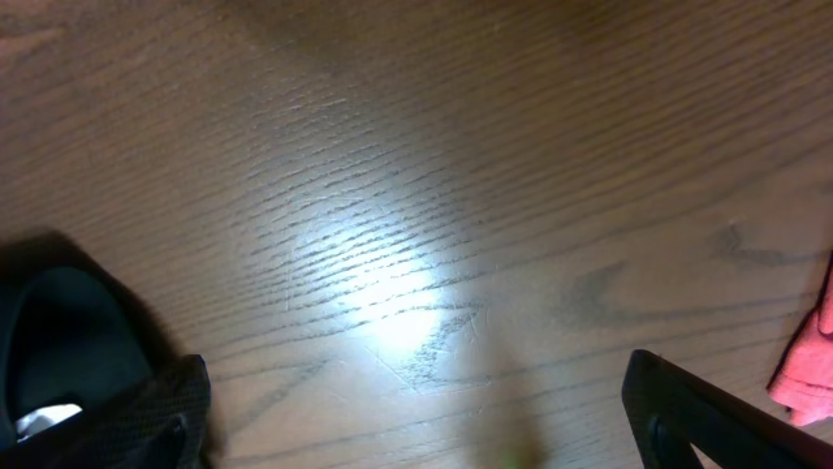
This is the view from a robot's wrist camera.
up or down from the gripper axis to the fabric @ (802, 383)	down
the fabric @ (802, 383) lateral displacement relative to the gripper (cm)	22 right
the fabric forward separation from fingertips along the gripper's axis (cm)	11
